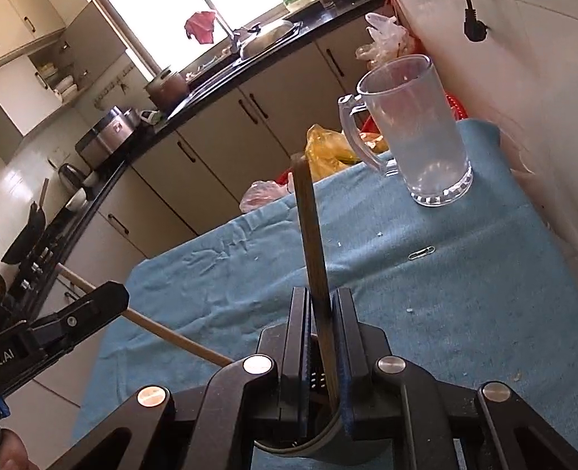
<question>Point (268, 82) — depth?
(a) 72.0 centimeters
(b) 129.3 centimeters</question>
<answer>(b) 129.3 centimeters</answer>
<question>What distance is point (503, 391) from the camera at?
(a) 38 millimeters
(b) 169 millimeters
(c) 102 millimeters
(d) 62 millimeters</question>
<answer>(d) 62 millimeters</answer>
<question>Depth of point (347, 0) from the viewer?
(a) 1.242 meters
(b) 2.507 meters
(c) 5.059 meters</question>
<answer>(a) 1.242 meters</answer>
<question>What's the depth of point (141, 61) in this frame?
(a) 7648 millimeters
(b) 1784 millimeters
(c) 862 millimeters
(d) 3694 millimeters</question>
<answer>(b) 1784 millimeters</answer>
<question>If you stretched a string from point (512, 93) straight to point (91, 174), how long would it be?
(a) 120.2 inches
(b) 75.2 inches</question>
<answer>(b) 75.2 inches</answer>
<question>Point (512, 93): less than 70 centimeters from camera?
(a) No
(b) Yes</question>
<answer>(b) Yes</answer>
